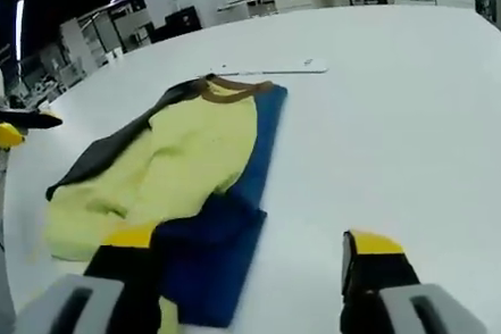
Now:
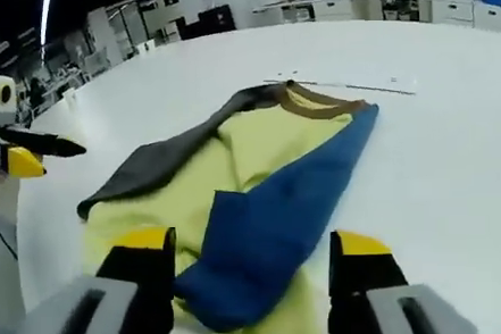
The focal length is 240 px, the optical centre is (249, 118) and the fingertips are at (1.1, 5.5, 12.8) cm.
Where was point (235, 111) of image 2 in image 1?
[165, 105]
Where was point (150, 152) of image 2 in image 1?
[99, 145]
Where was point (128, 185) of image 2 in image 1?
[81, 171]
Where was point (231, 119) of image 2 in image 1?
[160, 112]
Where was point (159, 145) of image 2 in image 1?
[106, 139]
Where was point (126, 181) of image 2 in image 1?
[80, 168]
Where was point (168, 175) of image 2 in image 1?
[109, 160]
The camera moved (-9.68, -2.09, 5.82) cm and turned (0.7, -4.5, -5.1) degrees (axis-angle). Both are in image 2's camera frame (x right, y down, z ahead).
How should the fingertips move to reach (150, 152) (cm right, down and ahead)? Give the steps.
In image 1: (99, 145)
Lens distortion: too large to triangulate
Estimated depth ≈ 33.6 cm
Right of the camera ≈ -14.8 cm
Down from the camera ≈ 5.2 cm
Offset = (right, down, depth) − fingertips = (-14.8, 5.2, 33.6) − (1.1, 5.5, 12.8) = (-15.9, -0.3, 20.8) cm
Would closing now pinch that exact spot? no
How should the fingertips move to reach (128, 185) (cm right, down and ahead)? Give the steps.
In image 1: (81, 171)
Lens distortion: large, but it has little effect on this depth
Corrected for the turn = (81, 171) rotated by (-0.7, 4.5, 5.1) degrees = (103, 158)
Disparity in y = 158 − 185 = -27 px
Pixels from centre = 158 − 118 = 40 px
Depth = (focal length × move down − pixels from centre × move ahead) / disparity = (240 × (-2.09) − 40 × 5.82) / (-27) = (-501.6 − 232.8) / (-27) = -734.4 / (-27) = 27.2 cm
Right of the camera ≈ -15.4 cm
Down from the camera ≈ 8.7 cm
Offset = (right, down, depth) − fingertips = (-15.4, 8.7, 27.2) − (1.1, 5.5, 12.8) = (-16.5, 3.2, 14.4) cm
Would closing now pinch that exact spot? no
